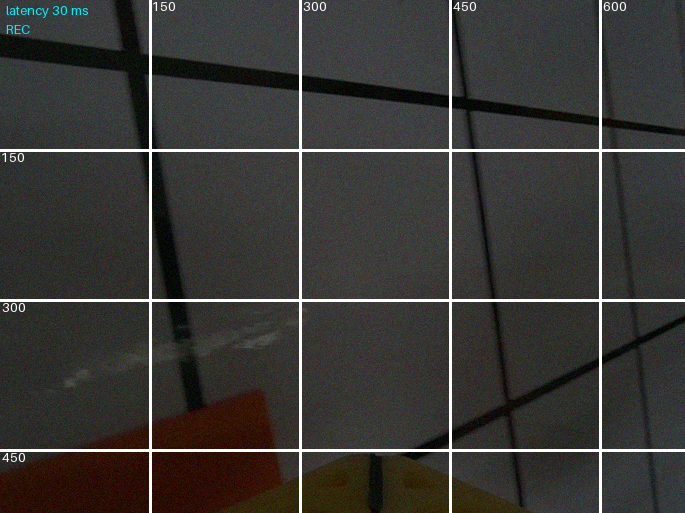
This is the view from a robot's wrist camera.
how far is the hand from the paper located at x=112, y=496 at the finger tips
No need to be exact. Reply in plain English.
2 in in a straight line.
